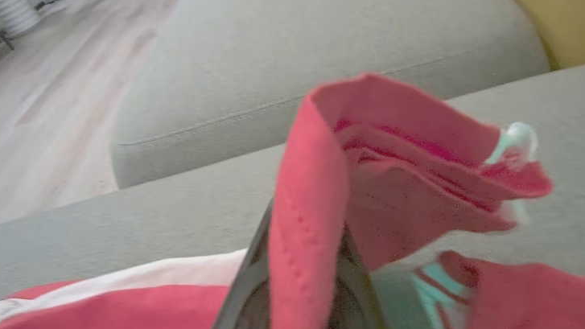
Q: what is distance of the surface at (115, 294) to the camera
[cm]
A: about 19.8 centimetres
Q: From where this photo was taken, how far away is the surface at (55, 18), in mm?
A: about 2913 millimetres
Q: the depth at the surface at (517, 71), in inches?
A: about 16.6 inches
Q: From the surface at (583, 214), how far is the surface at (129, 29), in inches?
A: about 88.4 inches
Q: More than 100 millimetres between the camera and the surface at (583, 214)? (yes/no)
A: yes
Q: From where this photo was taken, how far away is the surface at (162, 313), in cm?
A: about 18.7 centimetres
